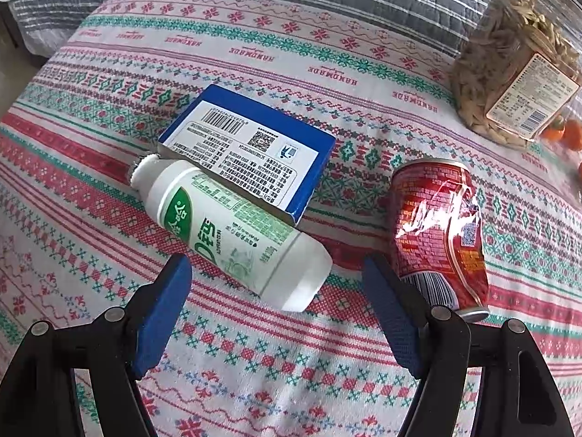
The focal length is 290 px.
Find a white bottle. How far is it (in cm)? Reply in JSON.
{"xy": [276, 261], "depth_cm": 11.6}
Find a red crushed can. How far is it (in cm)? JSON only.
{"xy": [433, 209], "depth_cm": 12.3}
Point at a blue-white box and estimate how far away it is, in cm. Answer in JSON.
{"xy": [266, 155], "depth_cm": 14.8}
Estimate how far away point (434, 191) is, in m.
0.121
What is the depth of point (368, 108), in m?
0.202
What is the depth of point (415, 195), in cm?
12.3
